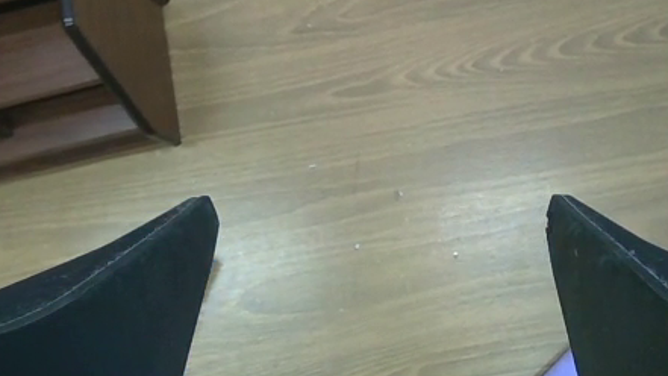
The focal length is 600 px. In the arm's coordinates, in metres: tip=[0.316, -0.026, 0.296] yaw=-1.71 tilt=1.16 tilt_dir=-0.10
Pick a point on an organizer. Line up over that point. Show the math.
Organizer: pixel (43, 52)
Spot straight below the gripper: (426, 271)
Gap right in the picture ≈ -0.245 m
Gap up in the picture ≈ 0.136 m
Picture right, in the arm's axes = (cos(yaw), sin(yaw)) = (cos(-1.71), sin(-1.71)) = (-0.139, -0.990)
Picture up, in the arm's axes = (-sin(yaw), cos(yaw)) = (0.990, -0.139)
Move = gap right × picture right + gap up × picture up = -0.245 × (-0.139, -0.990) + 0.136 × (0.990, -0.139) = (0.169, 0.224) m
Target = tip + move = (0.316, -0.026) + (0.169, 0.224) = (0.485, 0.198) m
Distance to move = √(0.169² + 0.224²) = 0.281 m
Lined up before moving (within 0.02 m)? 0.281 ≥ 0.02, so no
